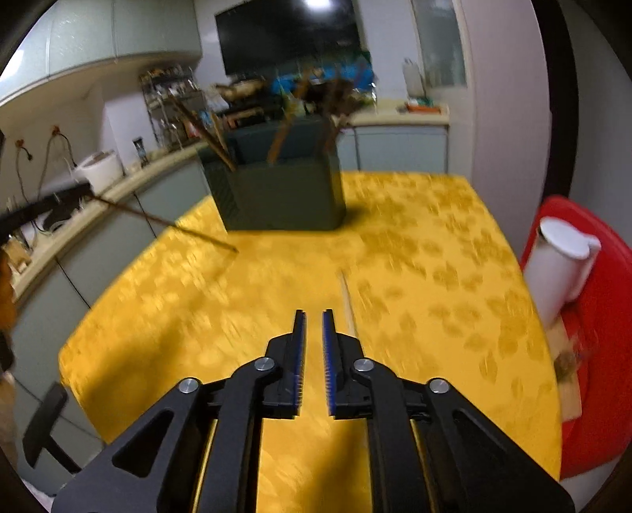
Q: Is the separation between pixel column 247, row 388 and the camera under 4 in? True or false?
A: true
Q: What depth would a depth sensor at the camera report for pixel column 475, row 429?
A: 1.7 in
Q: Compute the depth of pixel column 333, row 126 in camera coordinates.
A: 11.8 in
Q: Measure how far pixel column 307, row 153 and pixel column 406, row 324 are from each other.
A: 10.3 in
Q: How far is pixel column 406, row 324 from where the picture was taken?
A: 8.4 in
